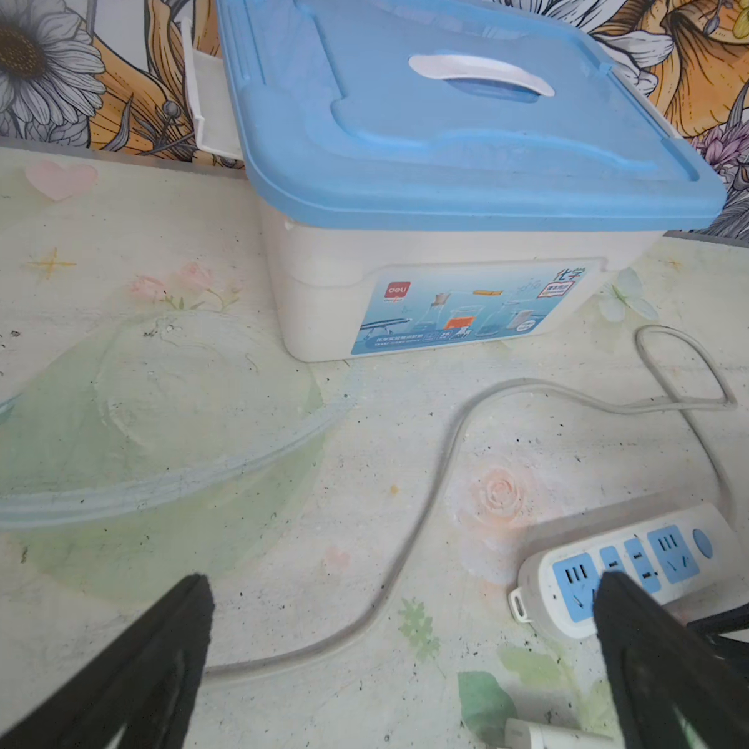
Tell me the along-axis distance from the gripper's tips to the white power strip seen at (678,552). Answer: approximately 0.160 m
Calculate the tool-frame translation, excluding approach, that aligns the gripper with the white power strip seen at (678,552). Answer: right by 0.203 m; down by 0.175 m
